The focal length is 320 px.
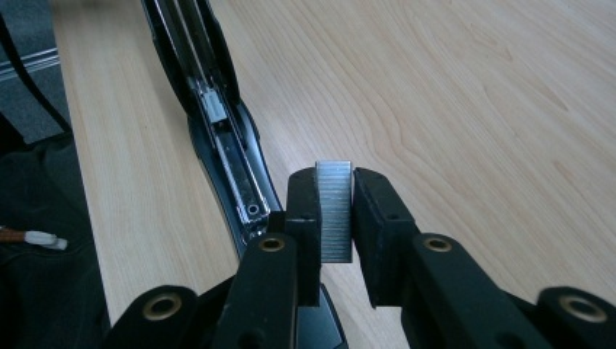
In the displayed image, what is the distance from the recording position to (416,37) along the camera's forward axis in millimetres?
330

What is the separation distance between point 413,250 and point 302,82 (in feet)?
0.839

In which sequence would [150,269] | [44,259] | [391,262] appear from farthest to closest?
[44,259] > [150,269] > [391,262]

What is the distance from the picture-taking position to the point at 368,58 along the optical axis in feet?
1.036

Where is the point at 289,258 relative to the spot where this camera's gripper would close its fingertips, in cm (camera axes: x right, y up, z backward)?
(-1.3, -1.1, 4.6)

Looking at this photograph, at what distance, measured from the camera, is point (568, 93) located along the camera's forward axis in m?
0.297

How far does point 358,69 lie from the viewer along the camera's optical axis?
0.310 m

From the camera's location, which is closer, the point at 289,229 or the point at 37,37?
the point at 289,229

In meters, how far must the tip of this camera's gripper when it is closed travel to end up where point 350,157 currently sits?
0.155

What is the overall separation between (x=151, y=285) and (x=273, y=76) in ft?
0.677

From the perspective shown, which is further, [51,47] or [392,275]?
[51,47]

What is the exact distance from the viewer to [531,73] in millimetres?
308

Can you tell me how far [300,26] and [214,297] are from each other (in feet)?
1.073

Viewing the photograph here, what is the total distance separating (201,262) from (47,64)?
4.522 ft

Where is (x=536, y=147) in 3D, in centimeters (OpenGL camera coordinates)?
(19.8, 2.3, -27.0)

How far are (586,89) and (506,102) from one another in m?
0.083

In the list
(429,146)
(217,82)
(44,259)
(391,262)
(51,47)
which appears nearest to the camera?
(391,262)

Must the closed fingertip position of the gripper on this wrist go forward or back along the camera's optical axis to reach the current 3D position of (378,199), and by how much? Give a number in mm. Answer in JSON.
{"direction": "back", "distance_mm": 29}

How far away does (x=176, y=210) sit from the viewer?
0.793 feet

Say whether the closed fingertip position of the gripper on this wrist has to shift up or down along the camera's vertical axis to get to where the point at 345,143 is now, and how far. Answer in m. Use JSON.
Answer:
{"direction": "up", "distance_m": 0.033}

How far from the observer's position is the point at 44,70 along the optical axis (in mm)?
1152

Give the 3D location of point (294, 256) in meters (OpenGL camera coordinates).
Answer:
(-0.003, -0.017, -0.066)

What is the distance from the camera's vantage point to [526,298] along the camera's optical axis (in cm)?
21.5

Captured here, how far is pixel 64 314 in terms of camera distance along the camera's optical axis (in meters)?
0.288

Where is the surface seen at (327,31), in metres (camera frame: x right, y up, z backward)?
(0.021, 0.151, -0.333)

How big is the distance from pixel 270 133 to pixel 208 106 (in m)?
0.060
